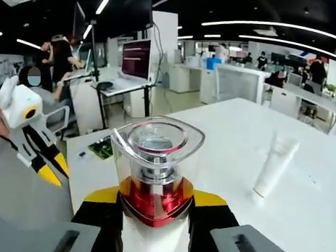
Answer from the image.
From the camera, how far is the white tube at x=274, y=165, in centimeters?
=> 24.0
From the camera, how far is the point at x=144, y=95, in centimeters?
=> 100.1
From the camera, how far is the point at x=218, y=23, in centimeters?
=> 450.9
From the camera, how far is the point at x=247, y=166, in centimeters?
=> 41.1
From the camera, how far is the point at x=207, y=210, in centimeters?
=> 7.9
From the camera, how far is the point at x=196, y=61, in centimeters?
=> 331.1
